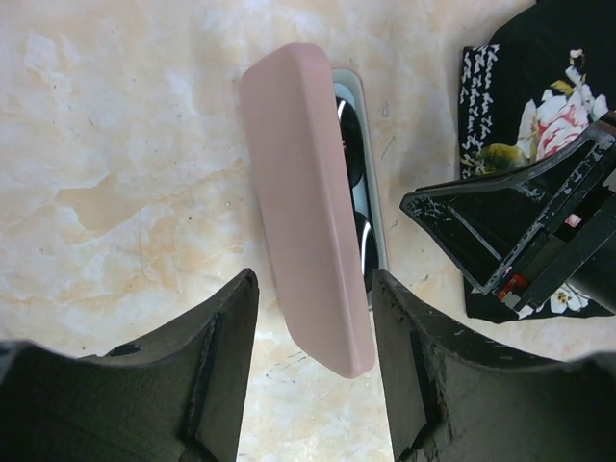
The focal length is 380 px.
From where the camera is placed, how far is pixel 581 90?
28.9 cm

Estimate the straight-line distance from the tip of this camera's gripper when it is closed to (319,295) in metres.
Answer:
0.043

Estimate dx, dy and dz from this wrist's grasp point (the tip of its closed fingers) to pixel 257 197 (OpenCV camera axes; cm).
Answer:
(-3.6, -4.0, 8.7)

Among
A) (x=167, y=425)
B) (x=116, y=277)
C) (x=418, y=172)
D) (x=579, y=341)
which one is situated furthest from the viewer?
(x=579, y=341)

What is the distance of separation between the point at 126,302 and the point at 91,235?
43mm

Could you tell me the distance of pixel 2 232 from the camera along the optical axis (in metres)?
0.190

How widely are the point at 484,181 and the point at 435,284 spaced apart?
11.1cm

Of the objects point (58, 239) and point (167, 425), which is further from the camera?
point (58, 239)

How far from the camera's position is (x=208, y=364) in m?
0.084

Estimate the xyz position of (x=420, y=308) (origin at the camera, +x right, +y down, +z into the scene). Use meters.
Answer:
(0.030, 0.021, 0.104)

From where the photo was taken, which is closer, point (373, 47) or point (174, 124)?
point (174, 124)

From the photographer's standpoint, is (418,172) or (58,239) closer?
(58,239)

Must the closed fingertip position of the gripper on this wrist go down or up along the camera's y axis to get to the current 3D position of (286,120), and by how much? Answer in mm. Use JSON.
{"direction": "up", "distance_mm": 70}

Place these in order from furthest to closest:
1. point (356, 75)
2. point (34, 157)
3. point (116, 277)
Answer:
point (356, 75) → point (116, 277) → point (34, 157)

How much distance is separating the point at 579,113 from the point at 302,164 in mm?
240

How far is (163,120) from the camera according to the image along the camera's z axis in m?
0.210

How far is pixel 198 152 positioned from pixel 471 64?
0.195m

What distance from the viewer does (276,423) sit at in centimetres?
26.5

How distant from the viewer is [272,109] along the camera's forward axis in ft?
0.595

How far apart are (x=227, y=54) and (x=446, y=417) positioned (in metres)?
0.217

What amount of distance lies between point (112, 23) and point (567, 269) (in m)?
0.259

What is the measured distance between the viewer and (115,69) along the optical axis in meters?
0.198

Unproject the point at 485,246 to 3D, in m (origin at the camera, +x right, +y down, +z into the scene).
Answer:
(0.099, 0.009, 0.214)

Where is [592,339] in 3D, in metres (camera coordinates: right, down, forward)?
(0.292, 0.112, 0.388)

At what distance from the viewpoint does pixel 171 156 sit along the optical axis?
0.214 metres

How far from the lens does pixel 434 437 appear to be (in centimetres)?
7.2

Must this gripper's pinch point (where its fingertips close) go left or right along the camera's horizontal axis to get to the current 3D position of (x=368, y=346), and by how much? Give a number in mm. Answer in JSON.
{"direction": "right", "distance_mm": 25}
